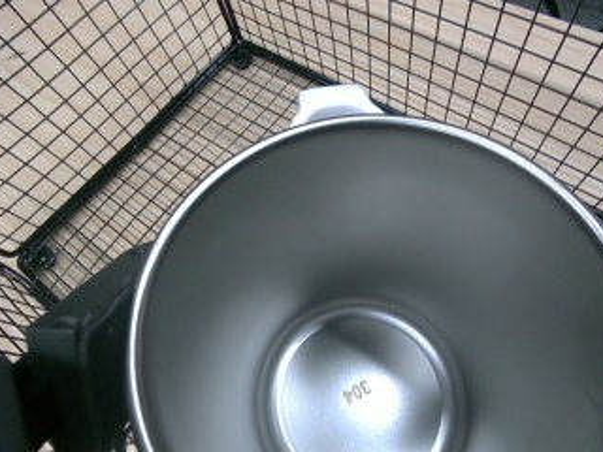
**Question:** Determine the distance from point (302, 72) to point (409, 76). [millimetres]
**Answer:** 70

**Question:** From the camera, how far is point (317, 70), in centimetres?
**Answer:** 27

